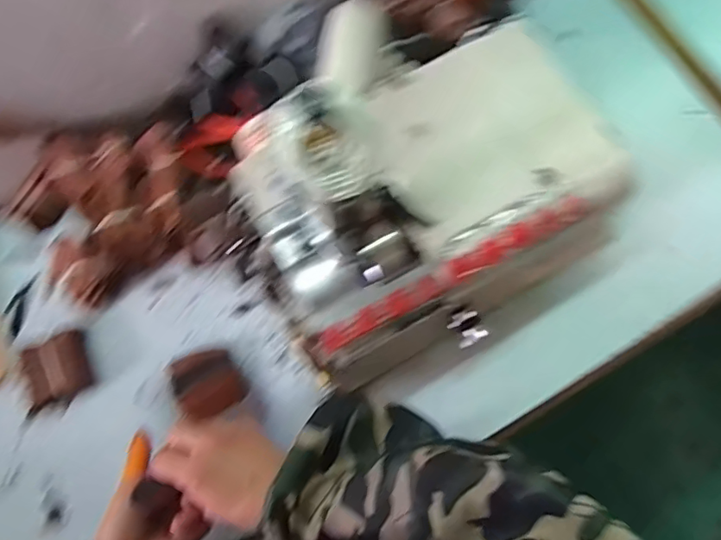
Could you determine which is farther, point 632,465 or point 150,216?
point 632,465

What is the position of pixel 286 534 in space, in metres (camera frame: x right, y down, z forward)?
(-0.056, 0.201, 0.433)

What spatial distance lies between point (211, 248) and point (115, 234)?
0.325ft

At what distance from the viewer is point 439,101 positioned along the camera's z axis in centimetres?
56.1

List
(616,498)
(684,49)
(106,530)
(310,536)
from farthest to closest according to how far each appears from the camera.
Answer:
(616,498) > (684,49) > (106,530) > (310,536)

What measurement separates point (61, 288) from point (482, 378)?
1.598ft

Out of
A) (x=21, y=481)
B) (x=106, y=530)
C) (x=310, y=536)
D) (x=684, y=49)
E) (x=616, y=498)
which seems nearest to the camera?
(x=310, y=536)

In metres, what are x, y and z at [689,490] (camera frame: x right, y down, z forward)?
(0.749, 0.503, 1.237)

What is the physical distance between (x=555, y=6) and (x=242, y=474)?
0.690m

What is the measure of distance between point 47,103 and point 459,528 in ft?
1.900

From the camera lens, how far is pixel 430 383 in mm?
633

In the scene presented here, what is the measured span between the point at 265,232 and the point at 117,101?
0.288 metres

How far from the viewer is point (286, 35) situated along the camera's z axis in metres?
0.664

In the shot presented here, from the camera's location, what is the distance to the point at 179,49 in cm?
68.5

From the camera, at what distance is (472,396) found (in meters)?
0.626

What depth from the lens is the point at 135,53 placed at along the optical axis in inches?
25.22

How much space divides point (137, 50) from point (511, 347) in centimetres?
53.2

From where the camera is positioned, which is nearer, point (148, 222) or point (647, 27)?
point (148, 222)

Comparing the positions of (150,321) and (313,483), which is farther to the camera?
(150,321)

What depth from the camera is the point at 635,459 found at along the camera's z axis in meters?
1.231

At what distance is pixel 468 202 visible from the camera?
533 millimetres

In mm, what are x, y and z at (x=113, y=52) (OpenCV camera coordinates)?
(-261, -232, 620)

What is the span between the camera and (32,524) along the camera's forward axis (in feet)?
2.028
